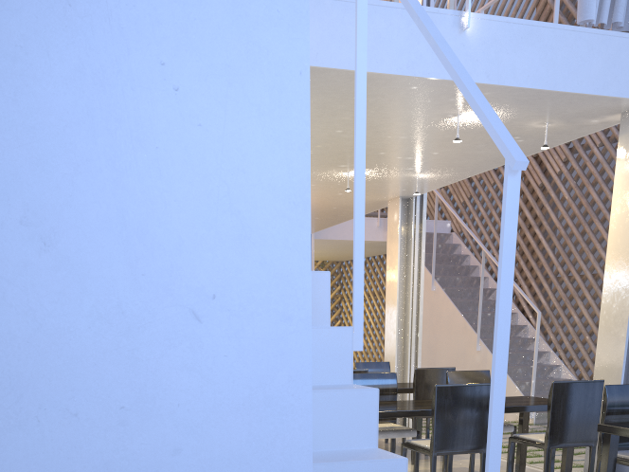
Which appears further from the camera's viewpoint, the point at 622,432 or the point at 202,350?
the point at 622,432

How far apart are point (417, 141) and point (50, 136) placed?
300 centimetres

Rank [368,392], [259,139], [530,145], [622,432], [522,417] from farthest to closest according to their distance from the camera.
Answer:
[530,145], [522,417], [622,432], [368,392], [259,139]

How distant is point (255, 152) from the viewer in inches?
15.7

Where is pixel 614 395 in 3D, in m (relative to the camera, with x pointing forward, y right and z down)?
(2.30, 0.87, 0.42)

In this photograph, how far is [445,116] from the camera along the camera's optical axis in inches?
117

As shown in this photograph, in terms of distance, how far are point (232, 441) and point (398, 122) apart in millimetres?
2716

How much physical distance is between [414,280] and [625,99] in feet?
6.23

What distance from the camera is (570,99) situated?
9.13 ft

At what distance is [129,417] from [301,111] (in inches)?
6.2

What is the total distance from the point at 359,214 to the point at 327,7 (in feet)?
3.94

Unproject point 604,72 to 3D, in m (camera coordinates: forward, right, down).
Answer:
(2.74, 0.86, -0.44)

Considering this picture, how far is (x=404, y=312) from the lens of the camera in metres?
4.58

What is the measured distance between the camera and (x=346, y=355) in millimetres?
1337

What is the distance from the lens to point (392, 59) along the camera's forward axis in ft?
8.28

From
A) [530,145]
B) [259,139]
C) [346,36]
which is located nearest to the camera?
[259,139]

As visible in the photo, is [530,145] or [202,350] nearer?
[202,350]

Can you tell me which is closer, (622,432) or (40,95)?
(40,95)

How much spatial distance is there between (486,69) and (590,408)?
40.1 inches

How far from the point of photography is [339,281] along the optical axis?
8.68 meters

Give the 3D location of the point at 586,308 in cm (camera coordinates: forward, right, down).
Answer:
(548, 180, 44)

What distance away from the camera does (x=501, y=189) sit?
20.9ft

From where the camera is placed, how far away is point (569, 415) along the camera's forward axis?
2.51 metres
